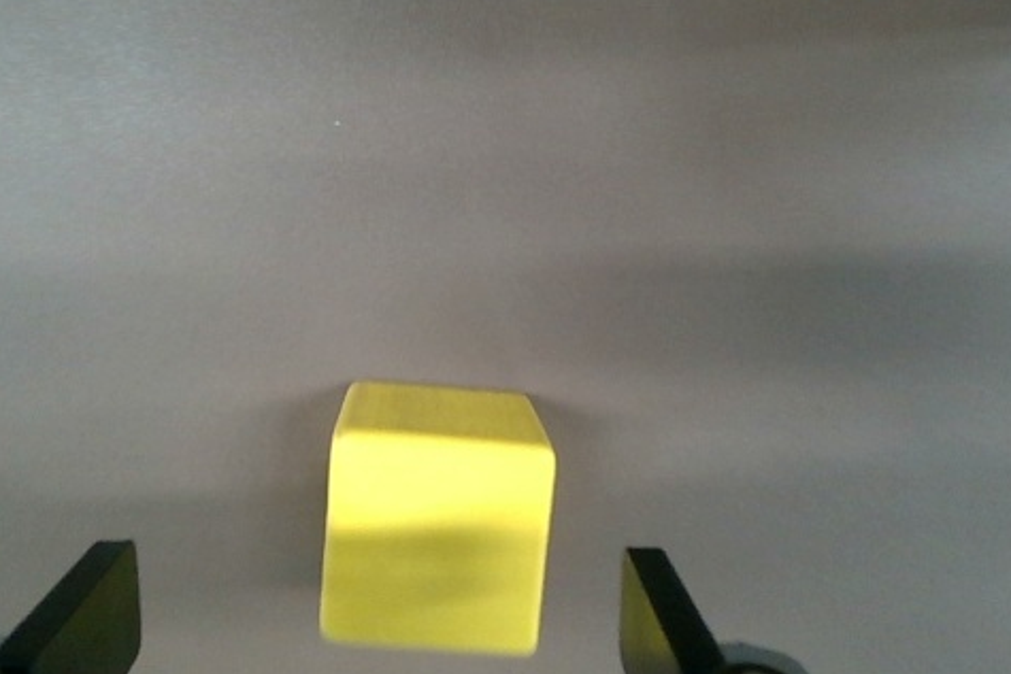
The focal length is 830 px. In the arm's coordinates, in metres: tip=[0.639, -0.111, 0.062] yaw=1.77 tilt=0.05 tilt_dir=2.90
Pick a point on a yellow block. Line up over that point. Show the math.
Yellow block: pixel (437, 515)
Where the gripper would land: (390, 533)
Error right in the image: about 0.011 m
Error up in the image: about 0.004 m
Image right, in the arm's axes = (cos(yaw), sin(yaw)) = (cos(1.77), sin(1.77)) = (-0.198, 0.980)
Image up, in the arm's axes = (-sin(yaw), cos(yaw)) = (-0.980, -0.198)
Move = error right * image right + error up * image up = 0.011 * (-0.198, 0.980) + 0.004 * (-0.980, -0.198) = (-0.006, 0.010) m
Goal = tip + move = (0.639, -0.111) + (-0.006, 0.010) = (0.633, -0.101) m
Length of the move = sqrt((-0.006)^2 + 0.010^2) = 0.012 m
Already lined up (within 0.02 m)? 0.012 < 0.02, so yes
